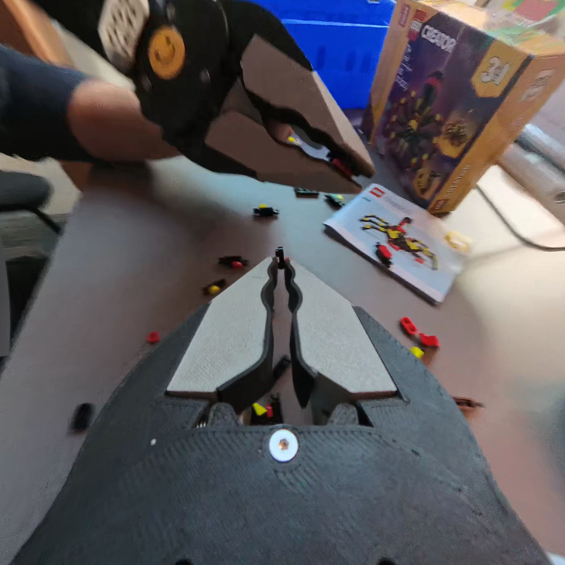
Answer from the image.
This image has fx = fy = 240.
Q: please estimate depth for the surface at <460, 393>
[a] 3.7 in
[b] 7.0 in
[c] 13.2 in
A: b
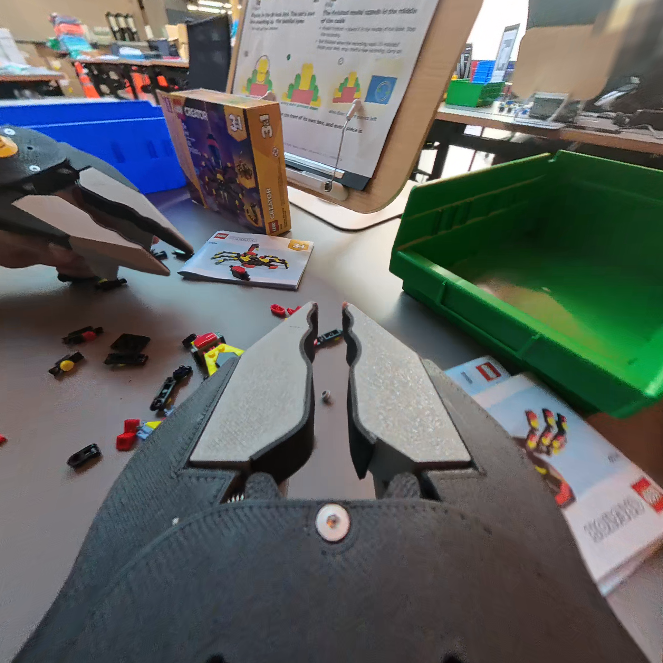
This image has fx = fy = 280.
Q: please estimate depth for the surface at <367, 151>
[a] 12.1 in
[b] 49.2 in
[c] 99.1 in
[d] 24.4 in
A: a
